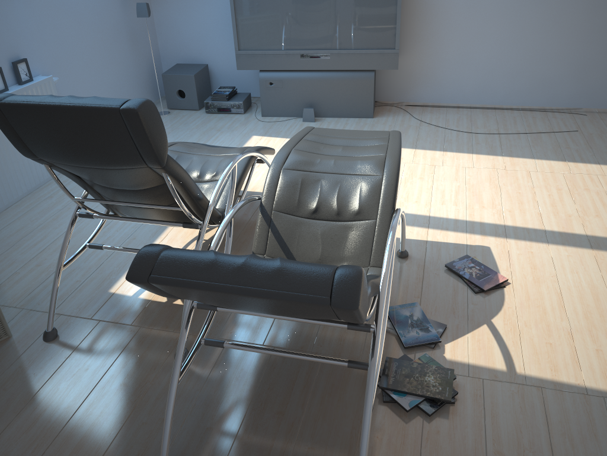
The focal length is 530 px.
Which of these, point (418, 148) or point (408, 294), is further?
point (418, 148)

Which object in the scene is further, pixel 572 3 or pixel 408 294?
pixel 572 3

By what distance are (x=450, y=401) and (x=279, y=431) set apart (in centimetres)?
74

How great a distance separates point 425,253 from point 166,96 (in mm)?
3976

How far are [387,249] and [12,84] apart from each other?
357 centimetres

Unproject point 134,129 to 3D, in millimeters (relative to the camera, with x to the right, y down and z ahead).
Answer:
(-680, -398, 2118)

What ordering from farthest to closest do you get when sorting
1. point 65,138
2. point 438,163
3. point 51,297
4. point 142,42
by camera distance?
point 142,42 > point 438,163 > point 51,297 > point 65,138

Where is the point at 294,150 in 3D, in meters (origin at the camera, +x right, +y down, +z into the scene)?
(-0.05, -0.44, 3.01)

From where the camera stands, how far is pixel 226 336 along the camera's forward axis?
107 inches

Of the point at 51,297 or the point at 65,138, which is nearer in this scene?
the point at 65,138

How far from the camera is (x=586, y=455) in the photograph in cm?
205

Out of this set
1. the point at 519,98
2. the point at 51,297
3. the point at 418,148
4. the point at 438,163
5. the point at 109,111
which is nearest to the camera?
the point at 109,111

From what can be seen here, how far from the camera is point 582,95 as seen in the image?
537cm

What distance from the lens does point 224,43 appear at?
6042mm

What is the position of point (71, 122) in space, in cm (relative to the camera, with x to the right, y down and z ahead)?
(-96, -44, 217)

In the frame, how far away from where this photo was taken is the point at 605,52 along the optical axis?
16.8ft

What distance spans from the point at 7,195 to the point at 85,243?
1.57m

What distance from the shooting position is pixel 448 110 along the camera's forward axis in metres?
5.68

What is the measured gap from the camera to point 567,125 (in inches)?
202

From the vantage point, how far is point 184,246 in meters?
3.50

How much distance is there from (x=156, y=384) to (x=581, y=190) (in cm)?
331

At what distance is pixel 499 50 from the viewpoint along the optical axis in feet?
17.6

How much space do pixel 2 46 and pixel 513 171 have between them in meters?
4.16
